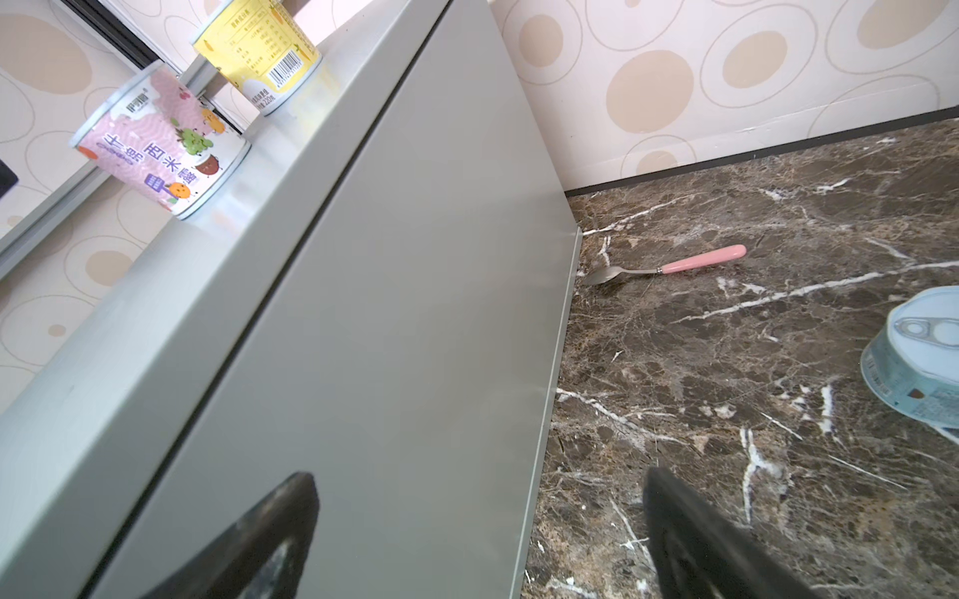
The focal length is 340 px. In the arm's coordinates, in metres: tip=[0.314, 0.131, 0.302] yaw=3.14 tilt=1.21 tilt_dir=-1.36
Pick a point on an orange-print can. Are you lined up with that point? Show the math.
Orange-print can: at (251, 40)
Going straight down, the gripper lands at: (641, 554)
Error right in the image ≈ -0.136 m
Error up in the image ≈ 0.285 m
Image right, in the arm's axes = (cos(yaw), sin(yaw)) = (cos(3.14), sin(3.14)) = (-1.000, 0.002)
Image up, in the arm's axes = (-sin(yaw), cos(yaw)) = (-0.002, -1.000)
Move = error right × image right + error up × image up = -0.136 × (-1.000, 0.002) + 0.285 × (-0.002, -1.000) = (0.135, -0.285) m
Goal = tip + move = (0.314, 0.131) + (0.135, -0.285) = (0.449, -0.154) m
Distance to move = √(0.135² + (-0.285)²) = 0.315 m
Lined up (within 0.02 m)? 0.315 ≥ 0.02, so no
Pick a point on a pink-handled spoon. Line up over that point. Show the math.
Pink-handled spoon: at (730, 252)
Going straight down, the gripper lands at: (641, 554)
Error right in the image ≈ 0.172 m
Error up in the image ≈ 0.245 m
Image right, in the arm's axes = (cos(yaw), sin(yaw)) = (cos(3.14), sin(3.14)) = (-1.000, 0.002)
Image up, in the arm's axes = (-sin(yaw), cos(yaw)) = (-0.002, -1.000)
Move = error right × image right + error up × image up = 0.172 × (-1.000, 0.002) + 0.245 × (-0.002, -1.000) = (-0.172, -0.245) m
Goal = tip + move = (0.314, 0.131) + (-0.172, -0.245) = (0.142, -0.114) m
Distance to move = √((-0.172)² + (-0.245)²) = 0.299 m
Lined up before moving (within 0.02 m)? 0.299 ≥ 0.02, so no
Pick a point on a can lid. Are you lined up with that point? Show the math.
Can lid: at (141, 76)
Going straight down, the gripper lands at: (641, 554)
Error right in the image ≈ -0.161 m
Error up in the image ≈ 0.206 m
Image right, in the arm's axes = (cos(yaw), sin(yaw)) = (cos(3.14), sin(3.14)) = (-1.000, 0.002)
Image up, in the arm's axes = (-sin(yaw), cos(yaw)) = (-0.002, -1.000)
Move = error right × image right + error up × image up = -0.161 × (-1.000, 0.002) + 0.206 × (-0.002, -1.000) = (0.161, -0.206) m
Goal = tip + move = (0.314, 0.131) + (0.161, -0.206) = (0.475, -0.075) m
Distance to move = √(0.161² + (-0.206)²) = 0.261 m
Lined up (within 0.02 m)? 0.261 ≥ 0.02, so no
